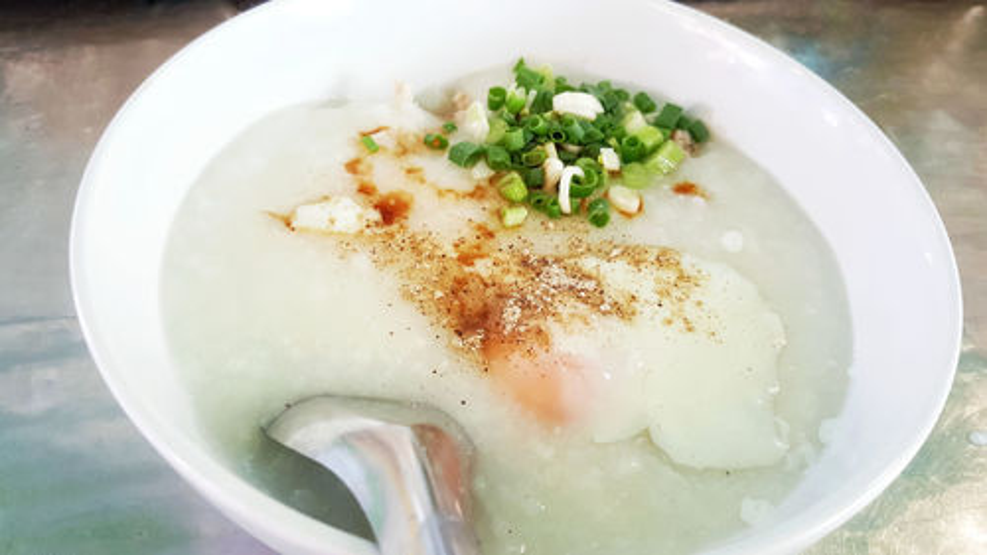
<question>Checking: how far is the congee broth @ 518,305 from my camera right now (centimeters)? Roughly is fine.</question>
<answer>around 27 cm</answer>
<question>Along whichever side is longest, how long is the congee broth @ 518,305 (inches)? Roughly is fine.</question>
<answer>around 5 in</answer>
